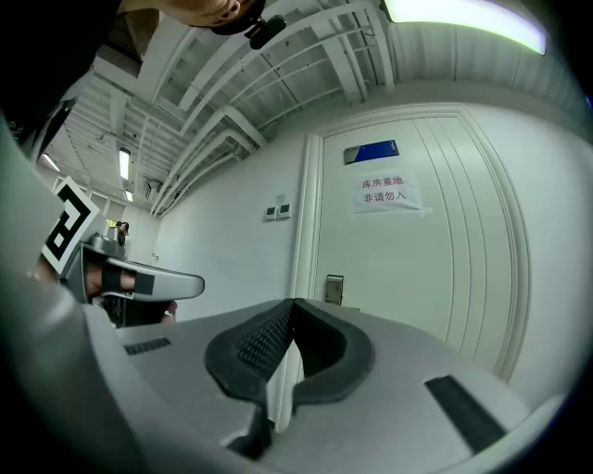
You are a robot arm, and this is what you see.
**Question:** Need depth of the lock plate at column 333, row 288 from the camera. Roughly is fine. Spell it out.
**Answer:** five hundred fifty-nine millimetres

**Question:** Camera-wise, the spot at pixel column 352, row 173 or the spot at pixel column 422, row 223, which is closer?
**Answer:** the spot at pixel column 422, row 223

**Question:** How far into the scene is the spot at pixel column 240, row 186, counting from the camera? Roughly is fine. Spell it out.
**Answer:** one thousand one hundred ninety-three millimetres

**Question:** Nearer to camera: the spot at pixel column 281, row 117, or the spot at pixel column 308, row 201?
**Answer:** the spot at pixel column 308, row 201

